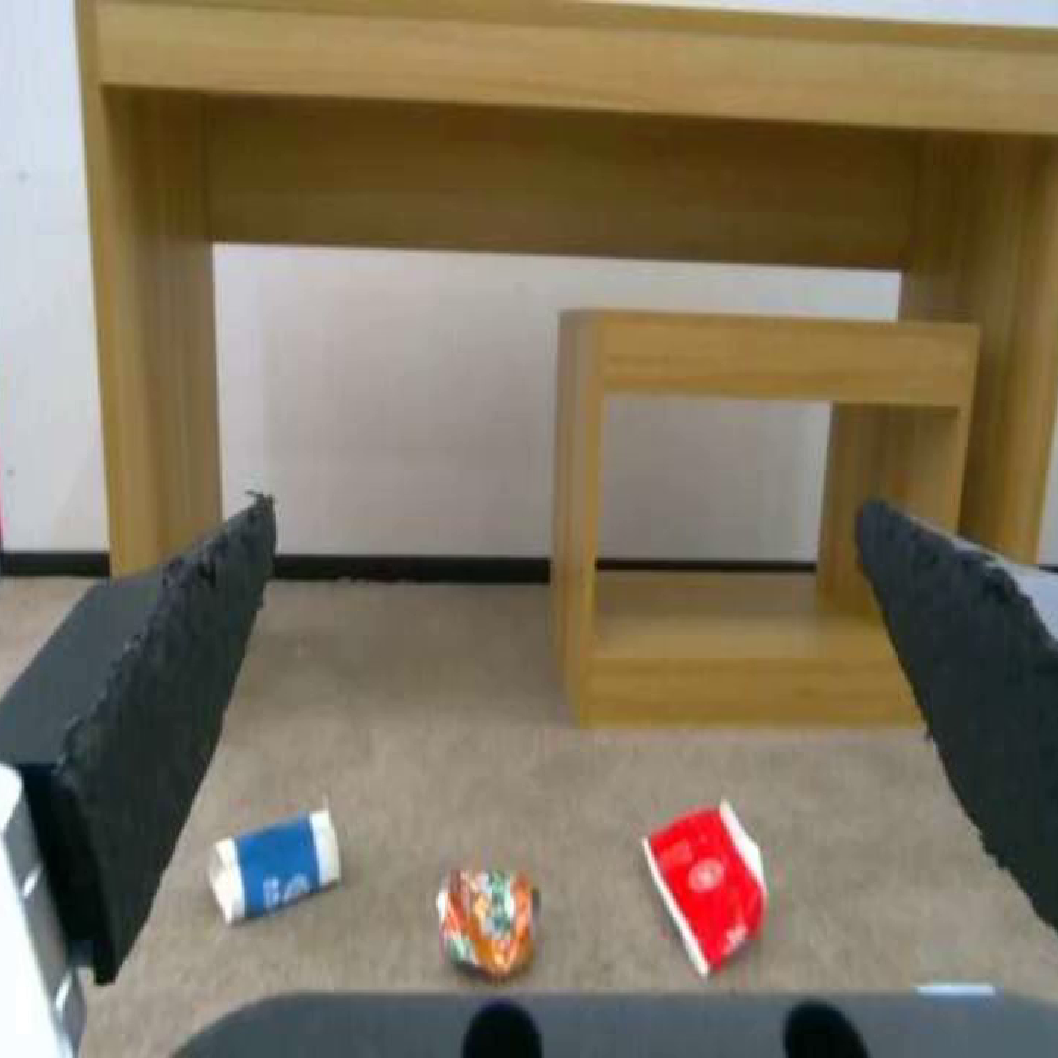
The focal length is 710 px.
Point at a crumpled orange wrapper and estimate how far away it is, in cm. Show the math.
Location: (487, 922)
Edge pixels: (440, 922), (535, 927)
Apparent span = √((535 - 440)² + (927 - 922)²) = 95 px
Real span ≈ 8.7 cm
Distance from the camera = focal length × real span / apparent span = 710 × 8.7 / 95 = 65.0 cm
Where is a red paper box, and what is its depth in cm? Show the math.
Location: (707, 885)
Edge pixels: (666, 909), (763, 864)
Apparent span = √((763 - 666)² + (909 - 864)²) = 107 px
Real span ≈ 10.2 cm
Distance from the camera = focal length × real span / apparent span = 710 × 10.2 / 107 = 67.7 cm
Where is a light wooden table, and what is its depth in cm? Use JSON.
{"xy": [584, 103], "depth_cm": 88.6}
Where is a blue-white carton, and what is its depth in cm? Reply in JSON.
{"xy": [275, 867], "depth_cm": 70.3}
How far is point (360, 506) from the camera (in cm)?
152.4
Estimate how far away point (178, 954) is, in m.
0.647
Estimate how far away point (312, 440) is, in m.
1.502
